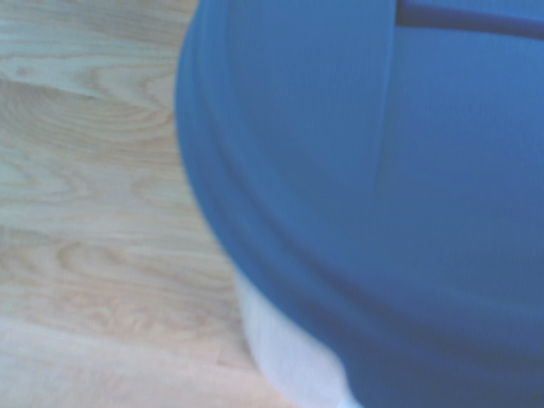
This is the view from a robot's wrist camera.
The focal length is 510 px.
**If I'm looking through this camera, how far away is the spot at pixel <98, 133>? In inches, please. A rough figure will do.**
14 inches.

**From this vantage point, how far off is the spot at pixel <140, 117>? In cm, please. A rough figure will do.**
35 centimeters.

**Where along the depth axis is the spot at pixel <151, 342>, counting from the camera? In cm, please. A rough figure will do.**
29 centimeters.

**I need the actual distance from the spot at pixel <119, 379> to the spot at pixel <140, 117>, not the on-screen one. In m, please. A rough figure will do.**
0.17 meters.

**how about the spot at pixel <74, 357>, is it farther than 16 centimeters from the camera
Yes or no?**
Yes.

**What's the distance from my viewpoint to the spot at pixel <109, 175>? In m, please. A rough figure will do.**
0.33 meters.

